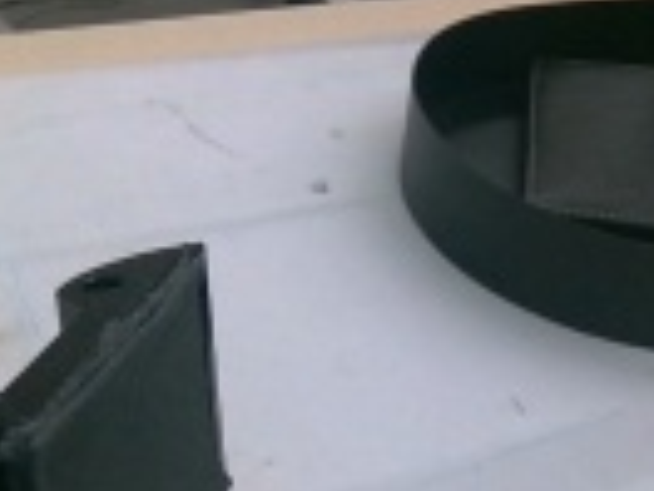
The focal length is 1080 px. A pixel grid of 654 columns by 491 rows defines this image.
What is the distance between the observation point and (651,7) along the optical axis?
38.2 cm

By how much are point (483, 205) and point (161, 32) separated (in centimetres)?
17.2

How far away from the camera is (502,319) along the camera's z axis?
27.2 centimetres

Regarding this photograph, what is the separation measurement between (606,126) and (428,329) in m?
0.109

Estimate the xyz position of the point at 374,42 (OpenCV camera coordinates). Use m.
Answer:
(0.019, -0.076, 0.410)

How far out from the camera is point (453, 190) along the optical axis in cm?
28.2

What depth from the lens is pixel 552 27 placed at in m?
0.366

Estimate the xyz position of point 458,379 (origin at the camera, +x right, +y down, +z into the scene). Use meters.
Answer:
(0.031, 0.032, 0.251)

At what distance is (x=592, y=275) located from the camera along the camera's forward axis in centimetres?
25.9

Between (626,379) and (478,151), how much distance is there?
4.25 inches

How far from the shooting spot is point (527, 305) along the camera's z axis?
0.274 metres

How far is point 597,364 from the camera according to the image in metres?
0.258

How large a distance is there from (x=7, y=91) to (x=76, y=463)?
293 mm

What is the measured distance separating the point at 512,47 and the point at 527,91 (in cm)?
1.6

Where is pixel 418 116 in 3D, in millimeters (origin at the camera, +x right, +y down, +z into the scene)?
(26, -35, 294)

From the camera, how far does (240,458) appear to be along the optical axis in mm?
228

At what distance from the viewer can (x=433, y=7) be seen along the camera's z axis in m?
0.444
